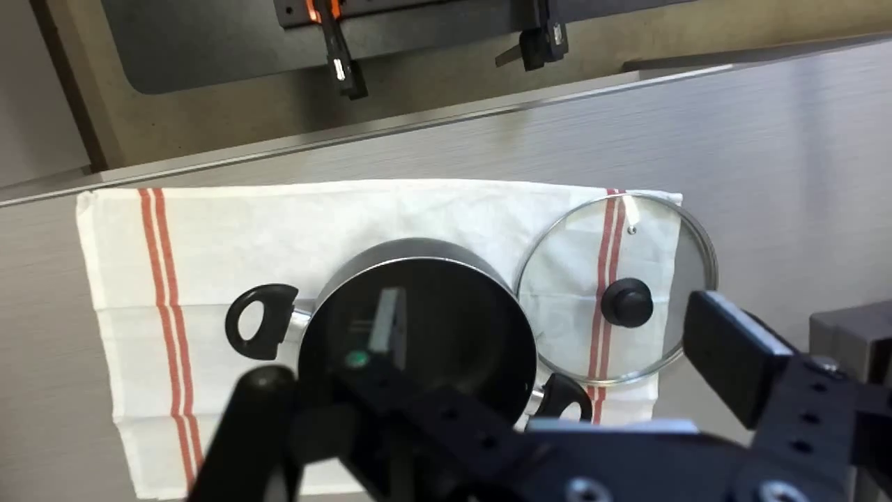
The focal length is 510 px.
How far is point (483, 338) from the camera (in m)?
0.62
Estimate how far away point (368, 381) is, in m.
0.11
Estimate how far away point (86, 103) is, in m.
1.28
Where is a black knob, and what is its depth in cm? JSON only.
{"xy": [629, 302], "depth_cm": 61.4}
